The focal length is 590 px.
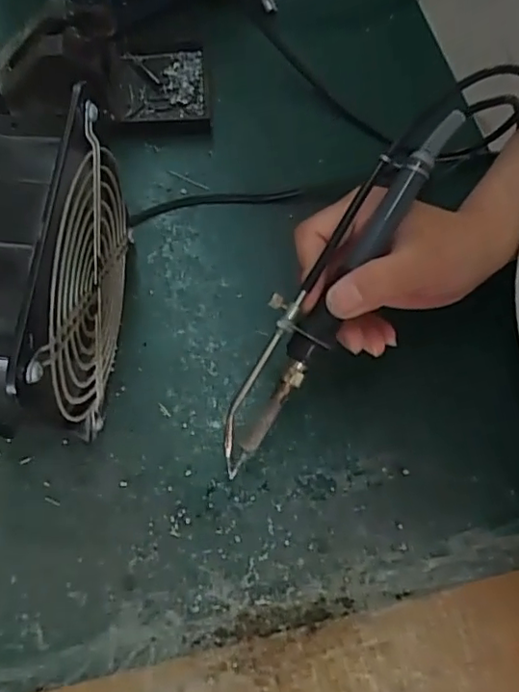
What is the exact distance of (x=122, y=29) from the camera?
0.396 m

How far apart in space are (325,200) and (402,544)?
212 millimetres

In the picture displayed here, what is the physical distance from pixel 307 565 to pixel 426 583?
62 millimetres

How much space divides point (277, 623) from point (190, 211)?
0.250m

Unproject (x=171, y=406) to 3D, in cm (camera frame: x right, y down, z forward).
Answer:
(-5.3, 3.5, 35.6)

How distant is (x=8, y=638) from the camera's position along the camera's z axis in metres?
0.316

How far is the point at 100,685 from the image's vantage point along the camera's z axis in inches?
12.13

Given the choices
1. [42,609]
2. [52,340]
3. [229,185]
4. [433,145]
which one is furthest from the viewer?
[229,185]

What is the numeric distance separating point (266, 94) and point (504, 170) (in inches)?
6.83

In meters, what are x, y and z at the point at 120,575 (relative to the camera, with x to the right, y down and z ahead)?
(-0.076, 0.124, 0.331)

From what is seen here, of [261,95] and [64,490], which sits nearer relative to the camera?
[64,490]

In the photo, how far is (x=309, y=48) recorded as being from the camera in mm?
419

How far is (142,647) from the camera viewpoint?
0.320m

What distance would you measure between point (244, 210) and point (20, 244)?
0.200m

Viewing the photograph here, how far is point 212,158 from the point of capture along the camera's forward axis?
1.317ft

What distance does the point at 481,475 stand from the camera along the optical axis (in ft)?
1.163

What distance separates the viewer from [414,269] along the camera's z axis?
288mm

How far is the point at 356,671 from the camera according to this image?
0.319 m

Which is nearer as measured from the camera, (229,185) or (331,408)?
(331,408)

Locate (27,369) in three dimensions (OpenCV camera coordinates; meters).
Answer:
(-0.087, 0.008, 0.217)

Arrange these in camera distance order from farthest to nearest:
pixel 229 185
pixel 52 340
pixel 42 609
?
pixel 229 185 > pixel 42 609 > pixel 52 340

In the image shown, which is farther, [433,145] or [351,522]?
[351,522]

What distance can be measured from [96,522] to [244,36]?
0.338m
